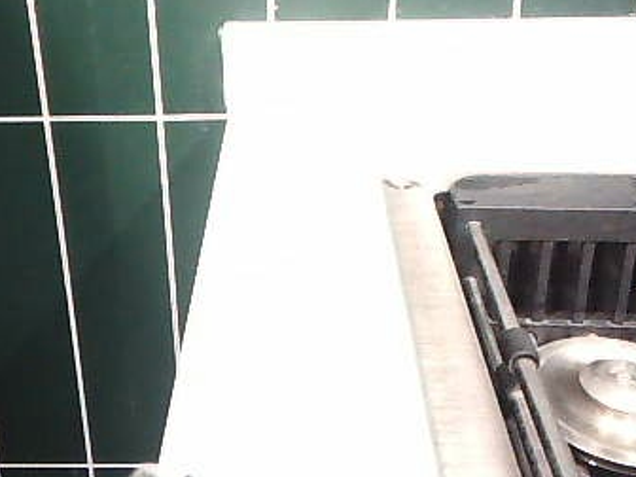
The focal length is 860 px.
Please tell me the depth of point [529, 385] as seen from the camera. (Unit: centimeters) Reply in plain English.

The depth of point [529, 385] is 32.5 cm.

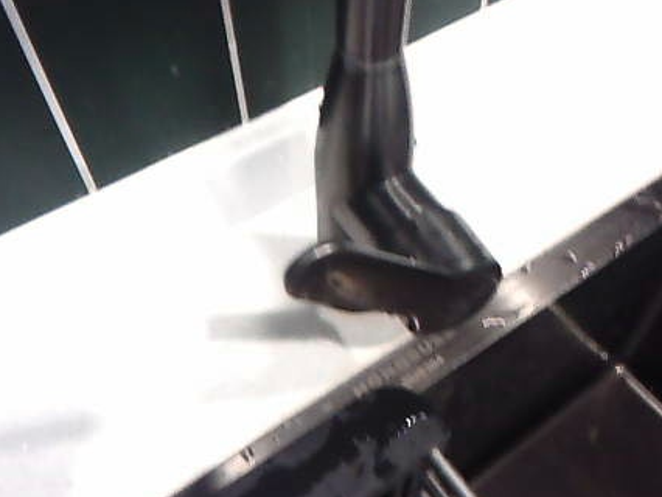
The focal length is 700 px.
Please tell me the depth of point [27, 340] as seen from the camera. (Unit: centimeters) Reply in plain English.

The depth of point [27, 340] is 33.9 cm.

